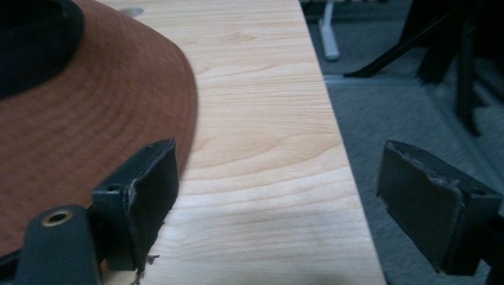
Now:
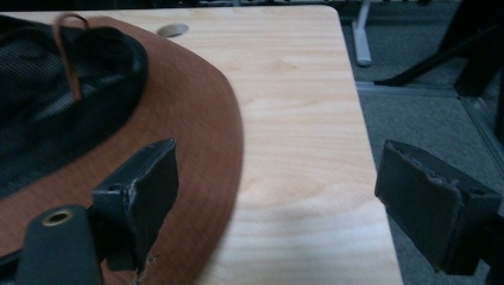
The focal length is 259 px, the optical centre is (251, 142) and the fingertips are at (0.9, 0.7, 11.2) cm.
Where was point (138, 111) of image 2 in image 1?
[70, 68]
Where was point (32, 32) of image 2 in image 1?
out of view
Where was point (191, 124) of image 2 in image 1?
[140, 89]
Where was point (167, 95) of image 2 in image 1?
[109, 59]
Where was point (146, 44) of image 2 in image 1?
[83, 6]
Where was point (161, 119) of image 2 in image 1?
[101, 81]
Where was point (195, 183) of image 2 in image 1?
[140, 143]
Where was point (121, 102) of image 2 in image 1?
[47, 56]
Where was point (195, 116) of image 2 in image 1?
[144, 83]
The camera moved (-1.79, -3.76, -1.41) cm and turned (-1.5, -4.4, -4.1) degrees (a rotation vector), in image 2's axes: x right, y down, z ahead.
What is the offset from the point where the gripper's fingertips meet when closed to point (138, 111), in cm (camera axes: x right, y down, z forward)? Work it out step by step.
Match in image 1: (70, 68)
Lens distortion: small
With the camera's turn undone = (70, 68) rotated by (1.5, 4.4, 4.1) degrees = (102, 53)
Parallax in y = 53 - 111 = -58 px
Pixels from centre = 53 - 142 = -89 px
Depth = (focal length * move down - pixels from centre * move ahead) / parallax = (259 * (-3.76) - (-89) * (-1.41)) / (-58) = (-973.84 - 125.49) / (-58) = -1099.33 / (-58) = 19.0 cm
Right of the camera = (x - centre x) * depth / focal length = (138 - 251) * 19.0 / 259 = -8.3 cm
Down from the camera = (y - centre y) * depth / focal length = (111 - 142) * 19.0 / 259 = -2.3 cm
Offset = (right, down, depth) - fingertips = (-8.3, -2.3, 19.0) - (0.9, 0.7, 11.2) = (-9.2, -3.0, 7.8) cm
If I closed now, would that point be between the fingertips? no
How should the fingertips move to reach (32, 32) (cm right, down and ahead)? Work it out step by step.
Match in image 1: out of view, so can't triangulate
Estimated depth ~ 23.5 cm
Right of the camera = (x - centre x) * depth / focal length = (32 - 251) * 23.5 / 259 = -19.9 cm
Down from the camera = (y - centre y) * depth / focal length = (32 - 142) * 23.5 / 259 = -10.0 cm
Offset = (right, down, depth) - fingertips = (-19.9, -10.0, 23.5) - (0.9, 0.7, 11.2) = (-20.8, -10.7, 12.3) cm
If I closed now, would that point be between the fingertips? no
